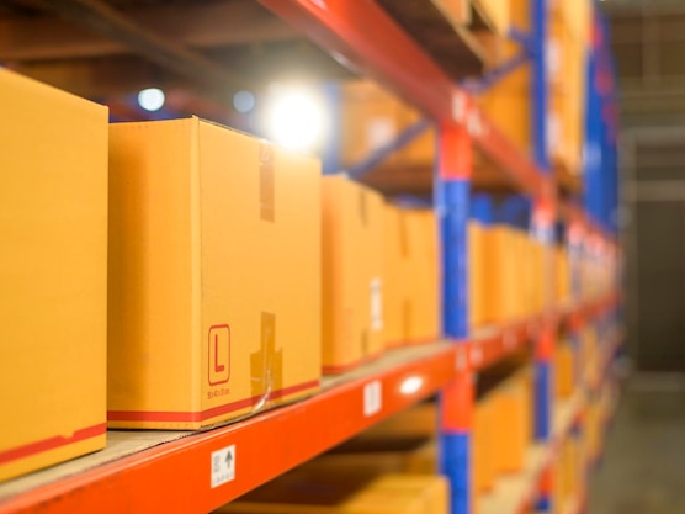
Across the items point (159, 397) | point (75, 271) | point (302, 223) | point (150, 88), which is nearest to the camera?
point (75, 271)

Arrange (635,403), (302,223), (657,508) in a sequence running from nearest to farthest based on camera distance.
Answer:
(302,223) → (657,508) → (635,403)

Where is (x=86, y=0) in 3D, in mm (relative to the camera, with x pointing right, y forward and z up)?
(-536, 1946, 537)

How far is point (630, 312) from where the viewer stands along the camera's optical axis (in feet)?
46.1

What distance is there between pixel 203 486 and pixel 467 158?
180cm

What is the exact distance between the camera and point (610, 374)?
1112 centimetres

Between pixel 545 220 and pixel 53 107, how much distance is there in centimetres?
388

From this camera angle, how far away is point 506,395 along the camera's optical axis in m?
3.87

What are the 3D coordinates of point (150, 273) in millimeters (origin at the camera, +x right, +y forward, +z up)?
(-235, 1137, -20)

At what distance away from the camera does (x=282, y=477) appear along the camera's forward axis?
7.53 feet

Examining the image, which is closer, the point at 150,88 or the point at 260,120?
the point at 150,88

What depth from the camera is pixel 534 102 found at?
4367mm

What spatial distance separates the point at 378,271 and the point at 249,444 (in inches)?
36.6

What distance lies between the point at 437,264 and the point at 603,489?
458 centimetres

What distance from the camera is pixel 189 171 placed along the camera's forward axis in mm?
1131

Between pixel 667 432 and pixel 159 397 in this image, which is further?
pixel 667 432

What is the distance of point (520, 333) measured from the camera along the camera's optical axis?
3687 mm

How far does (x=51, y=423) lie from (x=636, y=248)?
1396cm

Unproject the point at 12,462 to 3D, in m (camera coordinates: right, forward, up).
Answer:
(-0.31, 0.88, -0.19)

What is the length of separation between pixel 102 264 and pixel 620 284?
13562 mm

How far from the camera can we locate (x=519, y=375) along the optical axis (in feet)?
14.6

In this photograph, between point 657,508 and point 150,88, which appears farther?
point 657,508

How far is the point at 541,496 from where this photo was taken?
4249 mm
